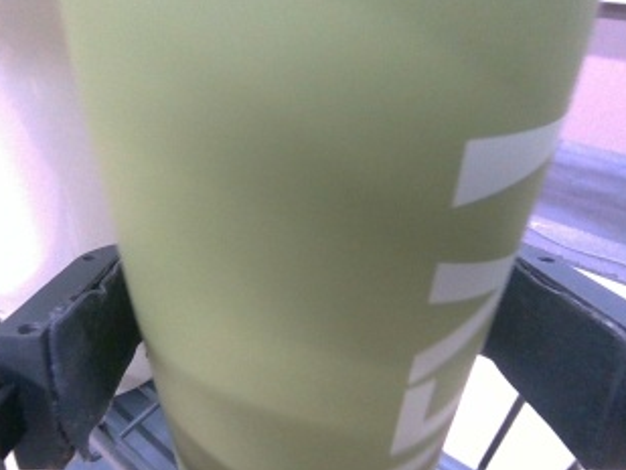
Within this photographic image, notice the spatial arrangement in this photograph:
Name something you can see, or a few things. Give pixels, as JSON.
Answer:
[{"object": "bottle", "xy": [298, 144]}]

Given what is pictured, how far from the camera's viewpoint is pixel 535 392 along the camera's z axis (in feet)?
0.28

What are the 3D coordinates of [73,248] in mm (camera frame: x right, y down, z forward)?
(-58, 3, 101)

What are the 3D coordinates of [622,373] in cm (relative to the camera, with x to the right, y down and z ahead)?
(4.5, 2.0, 6.9)

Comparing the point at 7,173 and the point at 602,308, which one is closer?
the point at 602,308

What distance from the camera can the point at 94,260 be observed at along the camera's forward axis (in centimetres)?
8.3

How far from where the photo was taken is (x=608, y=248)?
1.54m

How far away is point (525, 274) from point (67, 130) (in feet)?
0.36

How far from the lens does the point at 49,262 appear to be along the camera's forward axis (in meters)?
0.10

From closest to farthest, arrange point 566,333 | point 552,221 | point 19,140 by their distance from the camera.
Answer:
1. point 566,333
2. point 19,140
3. point 552,221

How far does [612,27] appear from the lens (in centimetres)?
117.6

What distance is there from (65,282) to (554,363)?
8.6 centimetres

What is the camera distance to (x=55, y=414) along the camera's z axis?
6.2cm

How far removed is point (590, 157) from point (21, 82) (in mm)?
2389

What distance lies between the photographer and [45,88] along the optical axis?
0.10 meters

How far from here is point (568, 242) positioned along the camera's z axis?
1.55m

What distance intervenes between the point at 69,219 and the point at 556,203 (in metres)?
1.91

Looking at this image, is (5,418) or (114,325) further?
(114,325)
